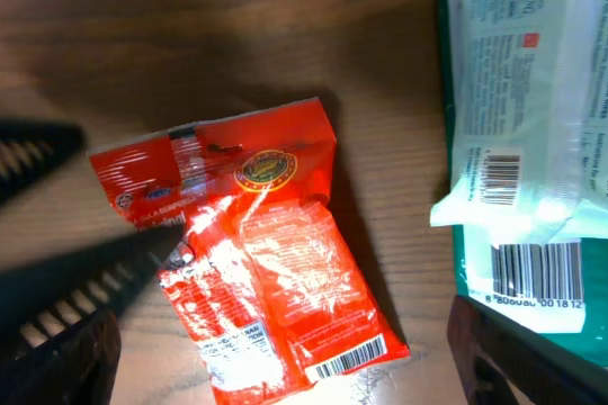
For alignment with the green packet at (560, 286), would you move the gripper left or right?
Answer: Confirmed: right.
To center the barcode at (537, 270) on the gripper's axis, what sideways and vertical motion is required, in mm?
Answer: The in-plane displacement from the gripper axis to the barcode at (537, 270) amounts to 125 millimetres to the right and 31 millimetres down.
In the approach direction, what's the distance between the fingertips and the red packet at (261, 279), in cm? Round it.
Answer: I'd say 7 centimetres.
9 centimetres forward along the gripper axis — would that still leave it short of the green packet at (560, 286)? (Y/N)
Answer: N
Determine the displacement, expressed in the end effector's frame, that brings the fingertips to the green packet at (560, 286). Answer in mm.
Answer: Move the gripper 135 millimetres to the right, 37 millimetres down and 68 millimetres forward.
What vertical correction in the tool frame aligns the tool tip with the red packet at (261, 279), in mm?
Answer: For the arm to point straight at the red packet at (261, 279), its up/down shift in the end effector's frame is 36 millimetres down.
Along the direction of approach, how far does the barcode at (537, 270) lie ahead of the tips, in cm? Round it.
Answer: 7 centimetres.
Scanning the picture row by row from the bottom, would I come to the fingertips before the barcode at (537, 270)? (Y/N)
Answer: Y.
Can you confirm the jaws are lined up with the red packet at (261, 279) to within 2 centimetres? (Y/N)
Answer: N
